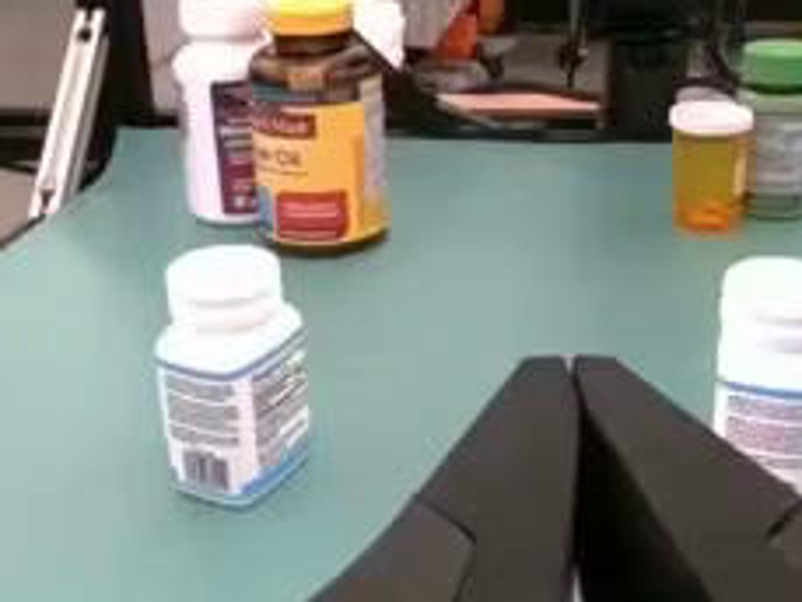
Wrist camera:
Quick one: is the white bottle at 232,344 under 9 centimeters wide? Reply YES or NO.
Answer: YES
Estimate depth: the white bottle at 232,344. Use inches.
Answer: 15 inches
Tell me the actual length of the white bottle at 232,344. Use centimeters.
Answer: 9 centimeters
